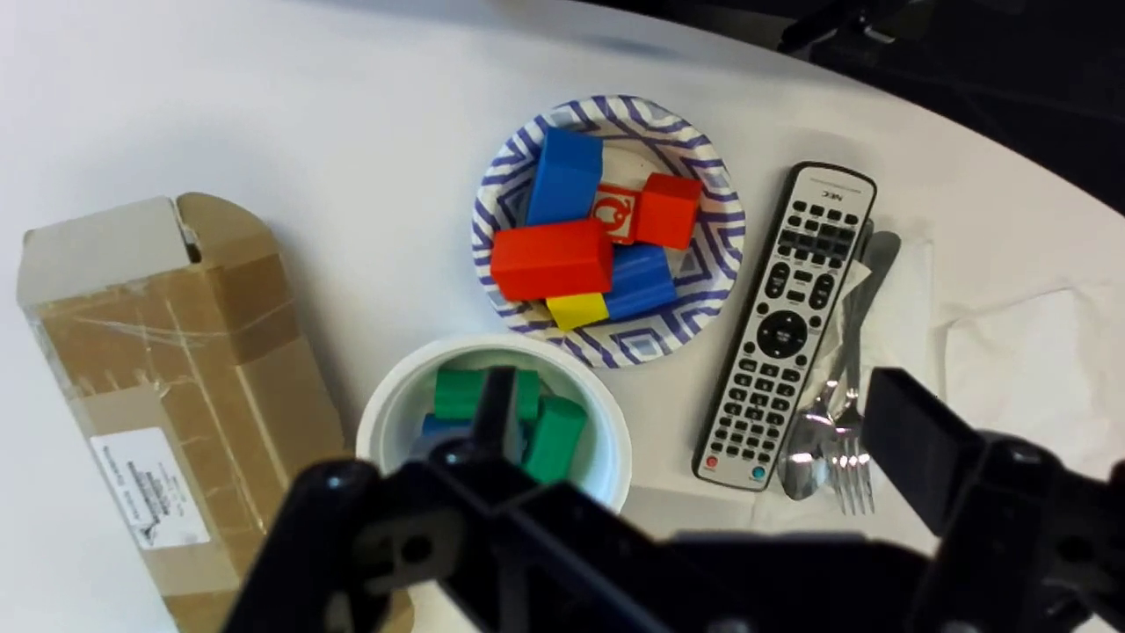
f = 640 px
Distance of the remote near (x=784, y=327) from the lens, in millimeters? 385 mm
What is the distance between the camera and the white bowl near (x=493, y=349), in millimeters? 360 mm
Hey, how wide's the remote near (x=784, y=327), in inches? 2.0 in
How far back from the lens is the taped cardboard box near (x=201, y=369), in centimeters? 33.6 cm
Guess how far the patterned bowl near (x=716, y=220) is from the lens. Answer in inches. 14.3 in
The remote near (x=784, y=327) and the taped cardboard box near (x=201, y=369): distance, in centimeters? 32.4 cm
